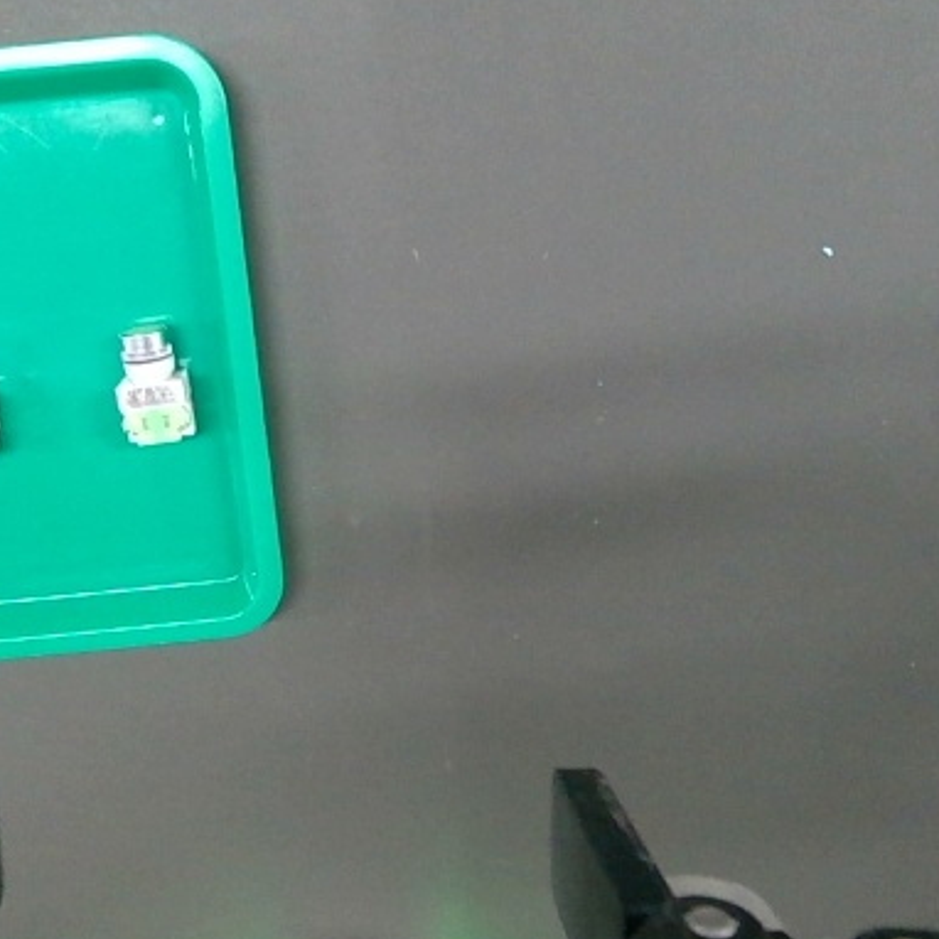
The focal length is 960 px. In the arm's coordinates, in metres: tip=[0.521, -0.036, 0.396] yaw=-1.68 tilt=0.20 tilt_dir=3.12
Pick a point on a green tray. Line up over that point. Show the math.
Green tray: at (23, 205)
Going straight down, the gripper lands at: (307, 382)
Offset right in the picture ≈ -0.151 m
Offset up in the picture ≈ 0.102 m
Picture right, in the arm's axes = (cos(yaw), sin(yaw)) = (cos(-1.68), sin(-1.68)) = (-0.109, -0.994)
Picture up, in the arm's axes = (-sin(yaw), cos(yaw)) = (0.994, -0.109)
Move = offset right × picture right + offset up × picture up = -0.151 × (-0.109, -0.994) + 0.102 × (0.994, -0.109) = (0.118, 0.139) m
Goal = tip + move = (0.521, -0.036) + (0.118, 0.139) = (0.639, 0.103) m
Distance to move = √(0.118² + 0.139²) = 0.182 m
Lined up before moving (within 0.02 m)? 0.182 ≥ 0.02, so no
